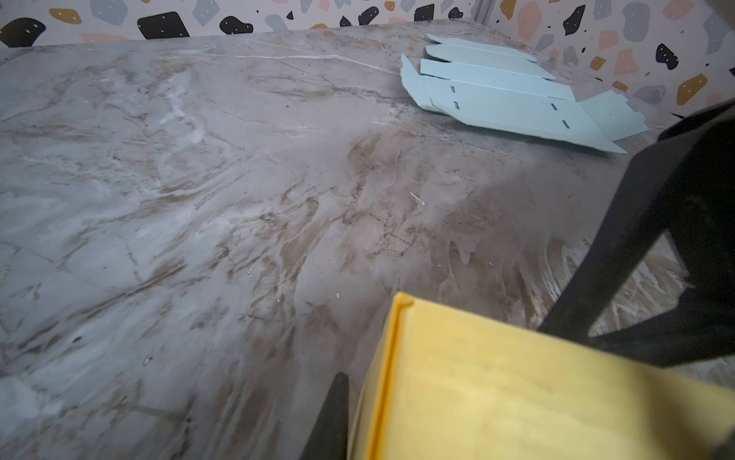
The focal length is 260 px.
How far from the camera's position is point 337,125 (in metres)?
0.279

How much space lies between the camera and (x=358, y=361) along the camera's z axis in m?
0.144

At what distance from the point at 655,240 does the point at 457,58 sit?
443 millimetres

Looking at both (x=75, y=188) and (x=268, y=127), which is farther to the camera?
(x=268, y=127)

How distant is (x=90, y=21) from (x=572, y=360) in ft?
1.872

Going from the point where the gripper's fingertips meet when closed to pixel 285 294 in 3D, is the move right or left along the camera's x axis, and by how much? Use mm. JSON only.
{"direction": "left", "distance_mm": 48}

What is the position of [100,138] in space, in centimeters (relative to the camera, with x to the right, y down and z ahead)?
(-22.8, -8.4, 22.5)

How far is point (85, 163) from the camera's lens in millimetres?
207

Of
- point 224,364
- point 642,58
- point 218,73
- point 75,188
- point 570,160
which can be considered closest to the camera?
point 224,364

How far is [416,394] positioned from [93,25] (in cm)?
54.3

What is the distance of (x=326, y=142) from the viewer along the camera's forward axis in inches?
10.16

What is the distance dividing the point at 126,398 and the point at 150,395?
0.010 meters

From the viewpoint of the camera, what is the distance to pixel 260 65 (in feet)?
1.124

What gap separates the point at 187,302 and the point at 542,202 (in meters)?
0.293

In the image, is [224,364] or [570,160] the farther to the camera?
[570,160]

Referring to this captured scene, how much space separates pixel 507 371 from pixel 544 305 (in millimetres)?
131

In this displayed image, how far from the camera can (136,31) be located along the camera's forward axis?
36.1cm

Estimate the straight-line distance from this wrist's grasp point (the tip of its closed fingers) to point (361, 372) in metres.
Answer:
0.049

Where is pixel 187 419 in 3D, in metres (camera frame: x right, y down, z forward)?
(-0.082, 0.078, 0.121)

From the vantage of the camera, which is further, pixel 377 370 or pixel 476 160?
pixel 476 160

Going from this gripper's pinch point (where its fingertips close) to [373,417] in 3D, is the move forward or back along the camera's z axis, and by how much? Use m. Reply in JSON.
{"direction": "back", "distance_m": 0.024}

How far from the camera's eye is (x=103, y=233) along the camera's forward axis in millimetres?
172

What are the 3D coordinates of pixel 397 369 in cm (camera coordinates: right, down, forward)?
(1.0, 3.5, 7.5)

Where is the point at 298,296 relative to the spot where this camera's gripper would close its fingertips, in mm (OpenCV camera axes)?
(-39, -19, 68)

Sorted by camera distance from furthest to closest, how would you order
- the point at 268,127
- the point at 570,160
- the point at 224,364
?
the point at 570,160, the point at 268,127, the point at 224,364

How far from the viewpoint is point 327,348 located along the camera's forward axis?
0.478 ft

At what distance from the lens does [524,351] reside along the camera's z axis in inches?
3.06
